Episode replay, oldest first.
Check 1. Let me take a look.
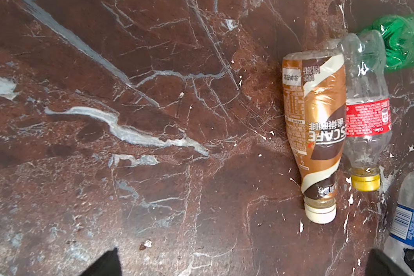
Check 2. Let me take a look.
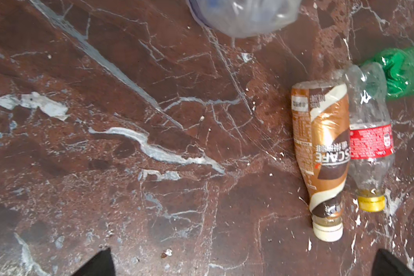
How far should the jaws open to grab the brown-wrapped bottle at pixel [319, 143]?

approximately 0.052 meters

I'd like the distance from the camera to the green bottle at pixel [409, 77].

approximately 0.316 meters

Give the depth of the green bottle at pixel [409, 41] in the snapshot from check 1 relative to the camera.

approximately 0.288 meters

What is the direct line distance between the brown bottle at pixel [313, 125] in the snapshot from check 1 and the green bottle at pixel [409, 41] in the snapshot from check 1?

approximately 0.154 meters

